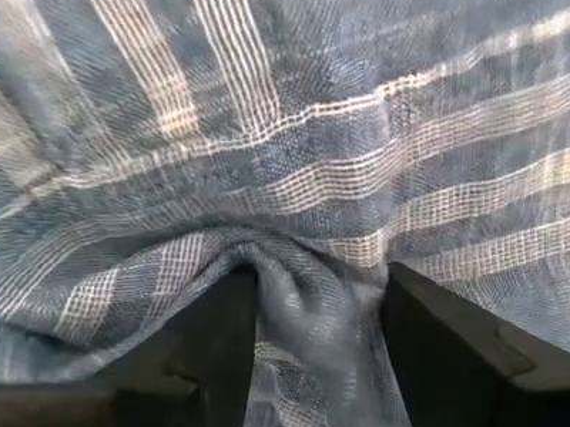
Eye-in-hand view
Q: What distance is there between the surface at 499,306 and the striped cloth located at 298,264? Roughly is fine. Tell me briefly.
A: They're about 2 in apart.
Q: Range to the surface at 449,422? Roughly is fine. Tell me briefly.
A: Roughly 3 in from the viewpoint.
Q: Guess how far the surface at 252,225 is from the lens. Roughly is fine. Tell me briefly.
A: It's 4 in away.
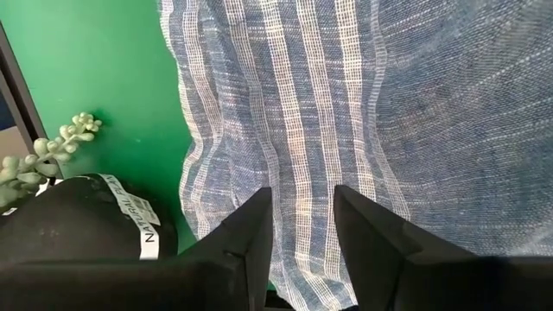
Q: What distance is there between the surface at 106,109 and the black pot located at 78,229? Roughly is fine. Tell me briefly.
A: They're about 3 in apart.
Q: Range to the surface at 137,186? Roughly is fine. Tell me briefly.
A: Roughly 8 in from the viewpoint.
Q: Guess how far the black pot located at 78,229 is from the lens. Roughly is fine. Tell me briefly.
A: It's 5 in away.
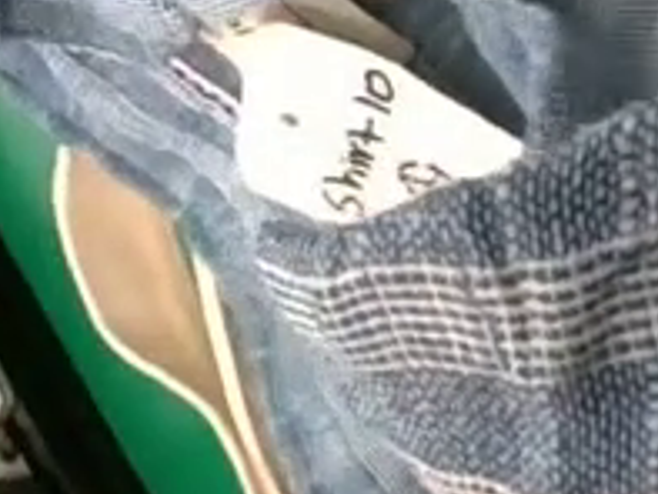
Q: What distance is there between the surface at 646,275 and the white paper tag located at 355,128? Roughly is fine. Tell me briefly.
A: They're about 4 in apart.
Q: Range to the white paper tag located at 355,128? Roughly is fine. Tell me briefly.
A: Roughly 7 in from the viewpoint.
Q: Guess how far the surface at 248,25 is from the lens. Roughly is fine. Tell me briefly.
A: It's 7 in away.
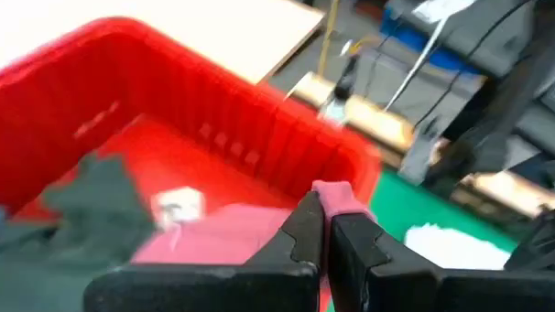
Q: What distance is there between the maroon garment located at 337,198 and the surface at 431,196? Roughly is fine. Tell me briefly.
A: They're about 23 in apart.
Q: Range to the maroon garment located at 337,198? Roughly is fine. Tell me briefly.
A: Roughly 4 in from the viewpoint.
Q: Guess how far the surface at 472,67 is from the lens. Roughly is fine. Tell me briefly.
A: It's 30 in away.
